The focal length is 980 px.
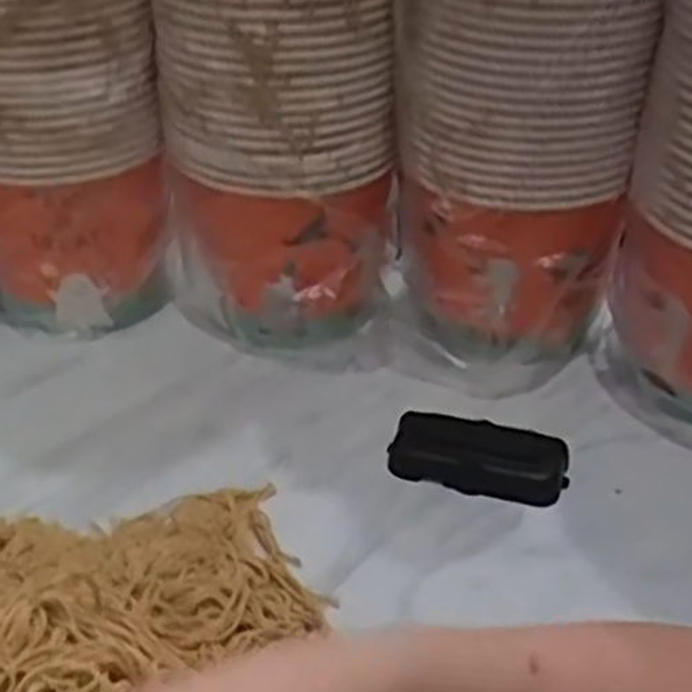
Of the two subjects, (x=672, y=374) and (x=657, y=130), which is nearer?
(x=657, y=130)

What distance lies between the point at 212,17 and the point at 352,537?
12.41 inches

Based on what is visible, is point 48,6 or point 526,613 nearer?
point 526,613

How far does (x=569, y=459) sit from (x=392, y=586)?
15.2cm

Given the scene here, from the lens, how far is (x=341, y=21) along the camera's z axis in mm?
588

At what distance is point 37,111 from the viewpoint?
62.8 centimetres

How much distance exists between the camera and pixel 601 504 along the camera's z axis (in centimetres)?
58.9

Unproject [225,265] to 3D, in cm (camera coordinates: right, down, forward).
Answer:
(-8.4, -5.6, 68.5)

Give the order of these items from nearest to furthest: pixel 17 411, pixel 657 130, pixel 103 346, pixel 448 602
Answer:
pixel 448 602 < pixel 657 130 < pixel 17 411 < pixel 103 346

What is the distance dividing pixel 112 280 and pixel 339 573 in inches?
12.01

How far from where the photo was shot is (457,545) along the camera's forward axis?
55.2 cm

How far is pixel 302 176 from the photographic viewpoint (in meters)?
0.630

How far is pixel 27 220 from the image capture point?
0.675 metres

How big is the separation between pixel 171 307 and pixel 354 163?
0.212 metres

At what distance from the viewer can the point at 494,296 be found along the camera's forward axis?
0.642 metres

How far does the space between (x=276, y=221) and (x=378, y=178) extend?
0.074 metres

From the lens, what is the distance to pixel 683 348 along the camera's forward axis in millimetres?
627

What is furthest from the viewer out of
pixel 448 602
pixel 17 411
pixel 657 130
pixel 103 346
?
pixel 103 346

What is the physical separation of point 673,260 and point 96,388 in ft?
1.271

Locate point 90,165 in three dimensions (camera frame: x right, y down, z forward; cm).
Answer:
(-16.9, -11.9, 65.5)

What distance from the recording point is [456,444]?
23.32 inches

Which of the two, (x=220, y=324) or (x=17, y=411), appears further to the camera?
(x=220, y=324)

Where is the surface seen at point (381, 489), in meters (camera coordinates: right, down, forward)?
(0.022, 0.087, 0.596)
